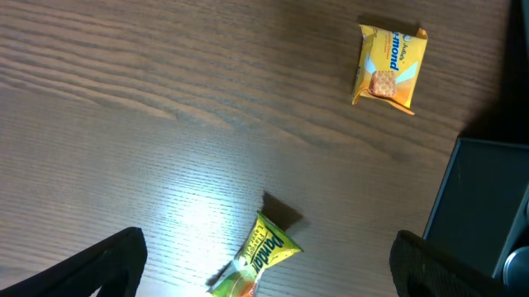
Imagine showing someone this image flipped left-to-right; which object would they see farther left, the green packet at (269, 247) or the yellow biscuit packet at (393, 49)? The yellow biscuit packet
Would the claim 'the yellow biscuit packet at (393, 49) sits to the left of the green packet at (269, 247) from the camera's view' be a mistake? Yes
